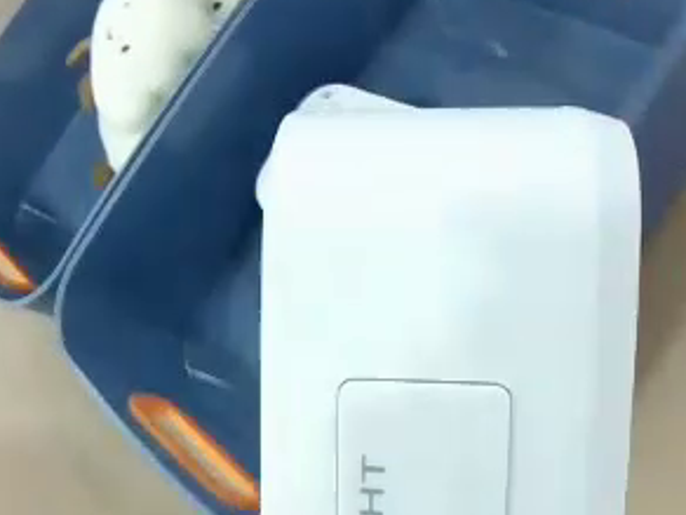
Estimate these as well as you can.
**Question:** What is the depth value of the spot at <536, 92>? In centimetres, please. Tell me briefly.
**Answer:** I'd estimate 39.7 centimetres.

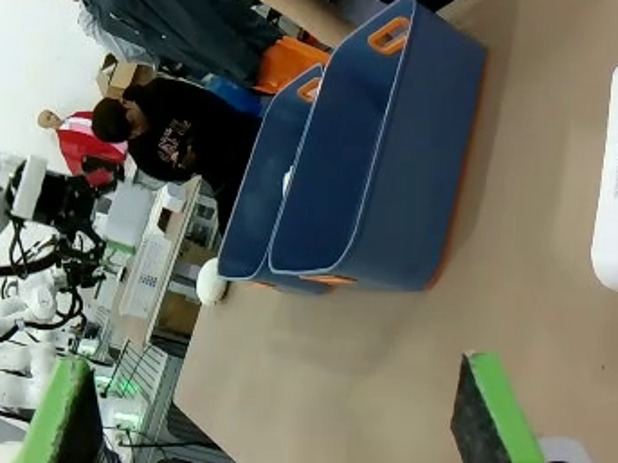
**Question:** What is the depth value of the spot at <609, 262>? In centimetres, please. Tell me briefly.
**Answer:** I'd estimate 31.2 centimetres.

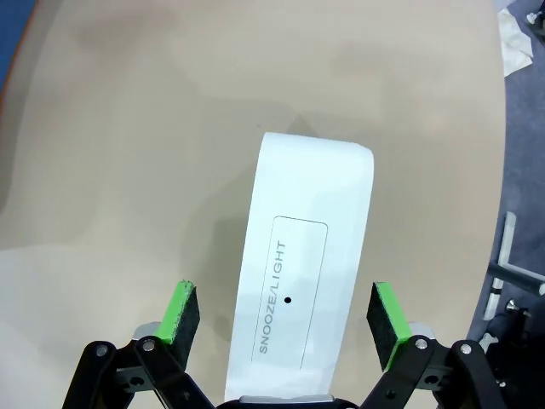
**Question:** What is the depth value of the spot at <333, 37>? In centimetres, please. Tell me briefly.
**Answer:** I'd estimate 18.4 centimetres.

